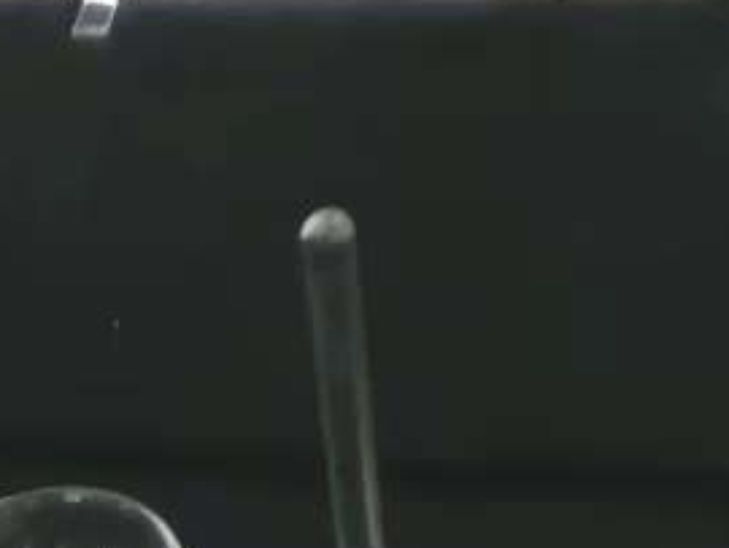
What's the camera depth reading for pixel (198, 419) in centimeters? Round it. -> ~58 cm
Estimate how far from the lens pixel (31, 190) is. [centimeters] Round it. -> ~71 cm
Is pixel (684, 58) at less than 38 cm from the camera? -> no
